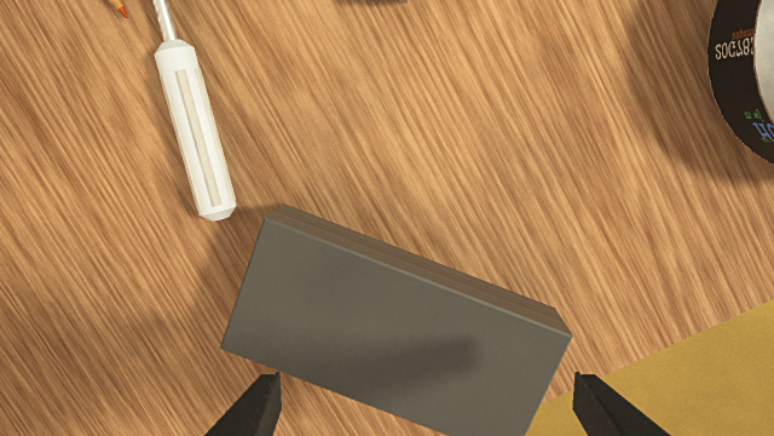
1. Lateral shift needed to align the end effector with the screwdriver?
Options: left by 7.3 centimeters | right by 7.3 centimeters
left by 7.3 centimeters
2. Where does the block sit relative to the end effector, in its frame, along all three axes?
Left by 0.8 centimeters, then up by 0.2 centimeters, then forward by 3.4 centimeters
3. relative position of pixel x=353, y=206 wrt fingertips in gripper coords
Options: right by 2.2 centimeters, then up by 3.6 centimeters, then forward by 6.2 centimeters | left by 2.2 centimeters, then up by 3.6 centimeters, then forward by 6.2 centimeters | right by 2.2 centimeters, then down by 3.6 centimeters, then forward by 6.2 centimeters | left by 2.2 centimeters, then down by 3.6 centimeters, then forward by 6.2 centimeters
left by 2.2 centimeters, then up by 3.6 centimeters, then forward by 6.2 centimeters
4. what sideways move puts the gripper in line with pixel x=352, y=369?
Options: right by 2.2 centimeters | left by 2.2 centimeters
left by 2.2 centimeters
